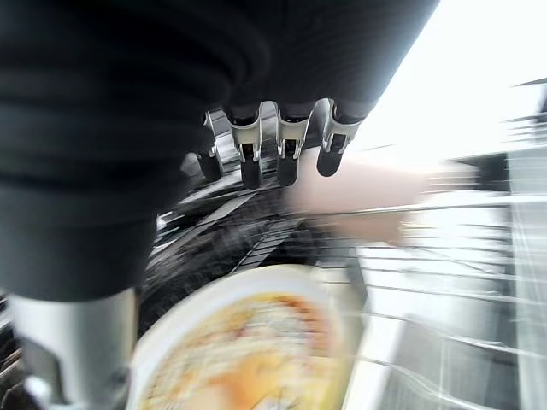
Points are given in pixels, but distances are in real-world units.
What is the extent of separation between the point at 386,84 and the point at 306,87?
0.99 inches

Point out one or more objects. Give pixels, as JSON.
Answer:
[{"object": "plate", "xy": [249, 342]}]

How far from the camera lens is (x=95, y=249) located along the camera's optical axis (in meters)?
0.066

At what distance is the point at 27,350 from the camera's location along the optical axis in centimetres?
7.4

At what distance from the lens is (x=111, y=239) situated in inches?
2.63

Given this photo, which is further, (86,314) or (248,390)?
(248,390)

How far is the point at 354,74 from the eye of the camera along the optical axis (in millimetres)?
71

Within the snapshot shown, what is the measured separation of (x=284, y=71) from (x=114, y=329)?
3.41 inches

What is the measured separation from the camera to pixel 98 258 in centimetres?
6.7

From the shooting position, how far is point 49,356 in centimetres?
7.5

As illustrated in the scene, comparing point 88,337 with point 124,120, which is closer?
point 124,120

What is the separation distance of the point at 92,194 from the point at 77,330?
42 mm

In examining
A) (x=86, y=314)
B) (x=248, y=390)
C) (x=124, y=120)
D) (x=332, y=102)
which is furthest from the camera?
(x=248, y=390)

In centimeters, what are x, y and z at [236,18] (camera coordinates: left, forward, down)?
(0.5, 5.2, -3.9)

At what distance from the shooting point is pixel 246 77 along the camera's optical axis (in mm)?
66

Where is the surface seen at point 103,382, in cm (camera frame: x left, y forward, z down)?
(5.0, 8.6, 5.1)

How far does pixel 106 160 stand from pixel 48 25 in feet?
0.072

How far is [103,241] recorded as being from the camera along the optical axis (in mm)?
66
